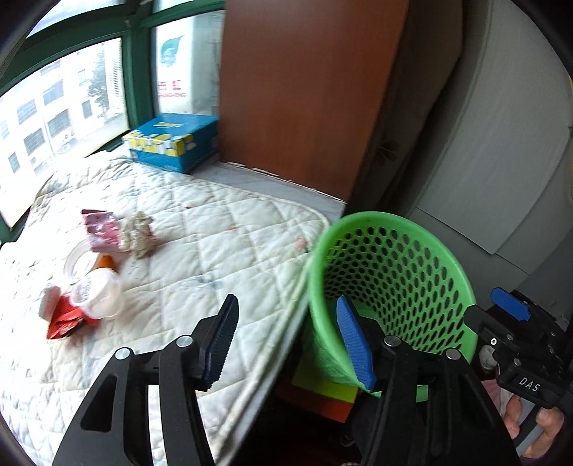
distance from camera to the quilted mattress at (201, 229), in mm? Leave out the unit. 326
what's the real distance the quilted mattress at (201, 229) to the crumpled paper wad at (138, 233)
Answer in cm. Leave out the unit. 10.0
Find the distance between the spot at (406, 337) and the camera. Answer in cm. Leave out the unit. 36.1
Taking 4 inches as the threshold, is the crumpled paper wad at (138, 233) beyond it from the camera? Yes
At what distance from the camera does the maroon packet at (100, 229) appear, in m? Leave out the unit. 0.270
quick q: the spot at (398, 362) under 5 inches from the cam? Yes
